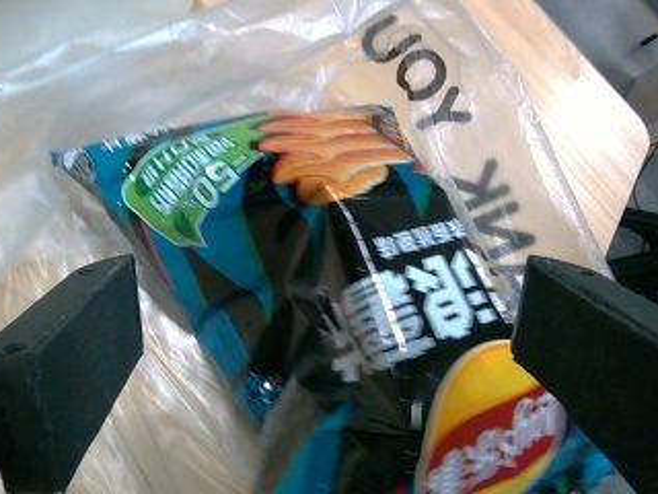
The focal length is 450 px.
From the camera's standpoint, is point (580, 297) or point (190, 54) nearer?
point (580, 297)

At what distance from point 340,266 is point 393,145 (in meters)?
0.062

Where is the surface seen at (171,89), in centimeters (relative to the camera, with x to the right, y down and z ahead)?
(-6.1, -6.1, 16.9)

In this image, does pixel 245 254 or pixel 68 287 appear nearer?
pixel 68 287

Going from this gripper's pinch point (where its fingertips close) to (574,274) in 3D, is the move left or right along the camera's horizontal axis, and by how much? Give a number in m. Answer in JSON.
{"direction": "right", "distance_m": 0.047}

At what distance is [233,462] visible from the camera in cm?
17.8

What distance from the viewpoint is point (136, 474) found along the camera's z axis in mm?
163

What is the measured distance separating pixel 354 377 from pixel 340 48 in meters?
0.175

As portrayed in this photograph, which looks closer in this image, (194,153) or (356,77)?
(194,153)

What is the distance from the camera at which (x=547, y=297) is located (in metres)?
0.090

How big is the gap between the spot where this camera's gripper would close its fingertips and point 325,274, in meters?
0.019

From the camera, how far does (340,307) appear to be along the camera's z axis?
127mm

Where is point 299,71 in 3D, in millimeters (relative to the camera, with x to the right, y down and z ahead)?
(-15, -88, 223)

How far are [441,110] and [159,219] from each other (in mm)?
169

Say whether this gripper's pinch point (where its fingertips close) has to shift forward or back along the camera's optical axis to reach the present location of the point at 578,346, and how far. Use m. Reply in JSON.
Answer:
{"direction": "back", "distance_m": 0.031}

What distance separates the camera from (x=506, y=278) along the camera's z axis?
233 mm

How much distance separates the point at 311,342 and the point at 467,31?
0.574 feet

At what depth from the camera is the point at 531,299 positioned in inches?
3.73

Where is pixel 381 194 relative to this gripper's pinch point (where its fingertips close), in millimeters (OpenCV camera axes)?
(17, -22, 23)

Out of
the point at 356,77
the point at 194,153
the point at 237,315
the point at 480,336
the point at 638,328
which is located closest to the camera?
the point at 638,328

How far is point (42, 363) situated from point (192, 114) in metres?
0.147

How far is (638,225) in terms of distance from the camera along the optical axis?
1203 millimetres

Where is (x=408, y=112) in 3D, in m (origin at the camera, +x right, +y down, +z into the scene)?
(0.044, -0.076, 0.256)

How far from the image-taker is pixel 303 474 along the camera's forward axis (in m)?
0.123

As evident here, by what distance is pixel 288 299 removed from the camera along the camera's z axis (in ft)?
0.512

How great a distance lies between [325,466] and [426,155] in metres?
0.179

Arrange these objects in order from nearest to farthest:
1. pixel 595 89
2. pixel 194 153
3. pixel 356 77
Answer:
pixel 194 153 → pixel 356 77 → pixel 595 89
